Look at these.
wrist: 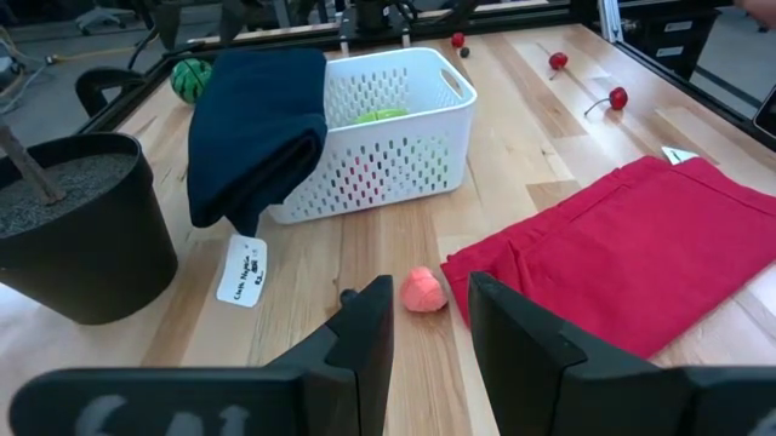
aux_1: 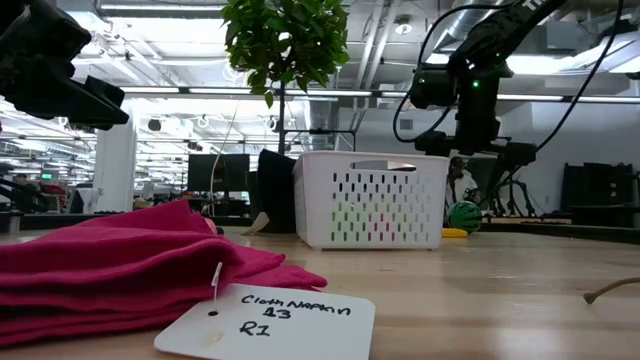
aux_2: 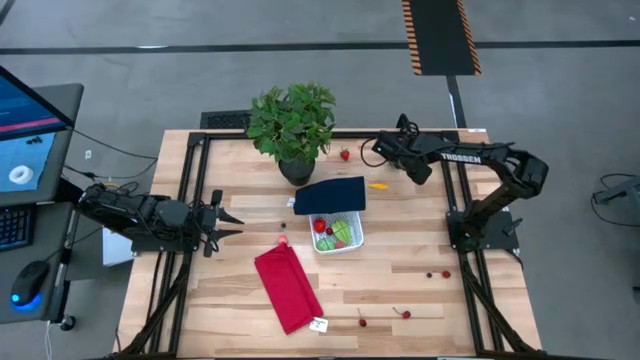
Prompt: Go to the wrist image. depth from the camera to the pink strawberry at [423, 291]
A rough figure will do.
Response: 0.25 m

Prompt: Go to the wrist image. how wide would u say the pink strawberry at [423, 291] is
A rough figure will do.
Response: 0.03 m

